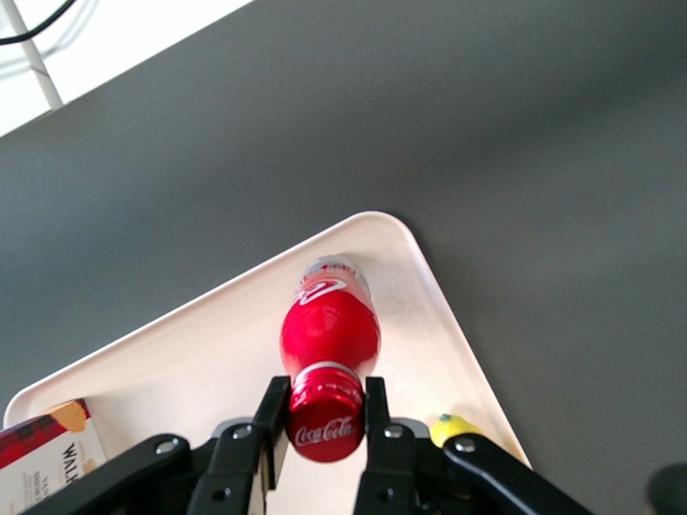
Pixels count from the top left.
hey which is further back, the point at x=156, y=480 or the tray at x=194, y=365
The tray at x=194, y=365, it's more distant.
Compute the depth of the point at x=581, y=355 in camera coordinates. Measure in centimeters.
I'd say 30.6 centimeters.
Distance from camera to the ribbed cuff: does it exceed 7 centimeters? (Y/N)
I can't answer that: there isn't a ribbed cuff in the photo.
Where in the image can you see the coke bottle?
x=330, y=340
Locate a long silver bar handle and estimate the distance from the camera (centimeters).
I don't see any long silver bar handle in this image.
